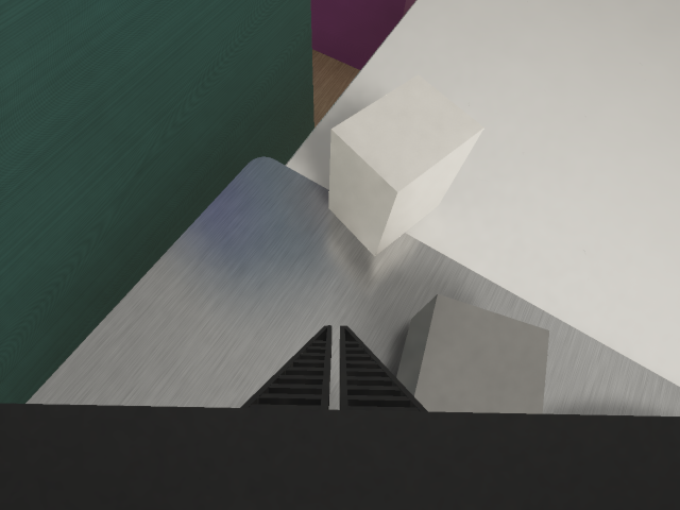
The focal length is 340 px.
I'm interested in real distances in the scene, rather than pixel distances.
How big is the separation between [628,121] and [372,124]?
28.4cm

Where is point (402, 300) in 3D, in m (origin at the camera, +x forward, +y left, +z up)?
(0.238, -0.043, -0.031)

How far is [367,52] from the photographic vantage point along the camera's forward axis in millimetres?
1332

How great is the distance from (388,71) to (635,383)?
0.31 meters

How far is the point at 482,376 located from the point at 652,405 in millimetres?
146

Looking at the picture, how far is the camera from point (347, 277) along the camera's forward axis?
242 mm

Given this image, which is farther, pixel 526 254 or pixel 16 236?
pixel 16 236

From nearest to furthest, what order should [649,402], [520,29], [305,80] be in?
[649,402] → [520,29] → [305,80]

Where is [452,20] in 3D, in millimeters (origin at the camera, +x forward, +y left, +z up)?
(363, -118, 247)

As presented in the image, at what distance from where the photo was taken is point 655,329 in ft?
0.79

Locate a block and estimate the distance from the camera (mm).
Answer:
[396, 160], 181 mm

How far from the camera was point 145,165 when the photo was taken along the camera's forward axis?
1.832ft

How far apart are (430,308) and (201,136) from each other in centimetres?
60.7

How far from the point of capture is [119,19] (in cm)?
41.6

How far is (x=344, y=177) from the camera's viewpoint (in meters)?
0.21

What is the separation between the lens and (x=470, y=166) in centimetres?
28.9

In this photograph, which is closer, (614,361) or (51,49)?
(614,361)

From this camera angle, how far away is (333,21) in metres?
1.30
